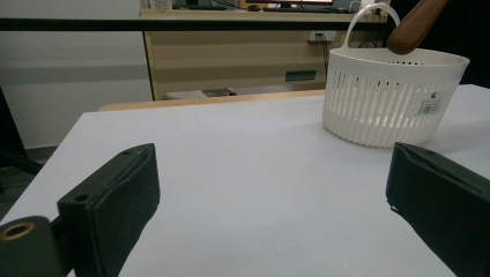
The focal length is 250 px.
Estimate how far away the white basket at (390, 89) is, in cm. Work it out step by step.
True size ≈ 14.6 cm
Opposite edges: (330, 54), (443, 111)
Apparent size = √((443 - 330)² + (111 - 54)²) = 127 px
Depth = focal length · true size / apparent size = 250 · 14.6 / 127 = 28.7 cm
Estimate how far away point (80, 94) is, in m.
1.241
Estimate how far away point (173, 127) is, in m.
0.343
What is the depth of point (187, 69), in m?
1.380
